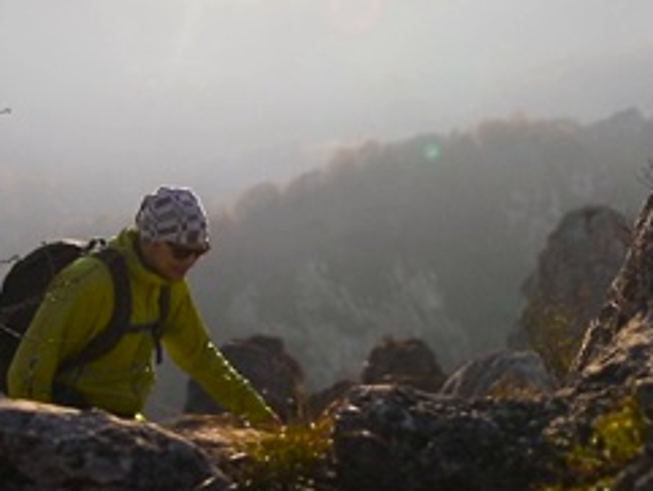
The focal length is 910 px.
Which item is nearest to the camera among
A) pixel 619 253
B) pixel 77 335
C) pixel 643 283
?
pixel 643 283

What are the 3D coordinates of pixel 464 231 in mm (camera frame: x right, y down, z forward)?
(11545, -1102, 74857)

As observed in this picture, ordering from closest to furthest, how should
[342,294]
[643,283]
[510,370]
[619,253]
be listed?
[643,283] < [510,370] < [619,253] < [342,294]

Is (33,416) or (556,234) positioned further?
(556,234)

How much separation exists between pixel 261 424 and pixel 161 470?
5.82 feet

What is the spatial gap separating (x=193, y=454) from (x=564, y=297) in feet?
74.4

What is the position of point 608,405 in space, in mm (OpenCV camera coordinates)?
(1344, 766, 4195)

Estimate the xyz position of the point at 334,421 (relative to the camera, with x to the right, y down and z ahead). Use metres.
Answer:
(0.05, 0.88, 4.58)

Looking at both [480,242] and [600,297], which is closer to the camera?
[600,297]

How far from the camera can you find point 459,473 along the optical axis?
4.23 m

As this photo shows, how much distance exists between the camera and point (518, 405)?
4555 millimetres

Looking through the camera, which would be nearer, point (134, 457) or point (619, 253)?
point (134, 457)

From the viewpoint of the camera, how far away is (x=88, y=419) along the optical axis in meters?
4.30

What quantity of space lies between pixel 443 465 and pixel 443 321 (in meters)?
63.7

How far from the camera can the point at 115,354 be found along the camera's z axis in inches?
262

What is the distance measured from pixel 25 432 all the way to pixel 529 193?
7660cm

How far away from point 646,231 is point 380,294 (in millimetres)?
64925

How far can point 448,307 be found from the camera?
2701 inches

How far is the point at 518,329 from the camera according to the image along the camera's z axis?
2763 centimetres

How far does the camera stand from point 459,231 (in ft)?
246

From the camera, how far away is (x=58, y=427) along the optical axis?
413 centimetres

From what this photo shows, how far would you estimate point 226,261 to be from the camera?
252 ft

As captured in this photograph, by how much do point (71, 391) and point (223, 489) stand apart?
2.60 metres
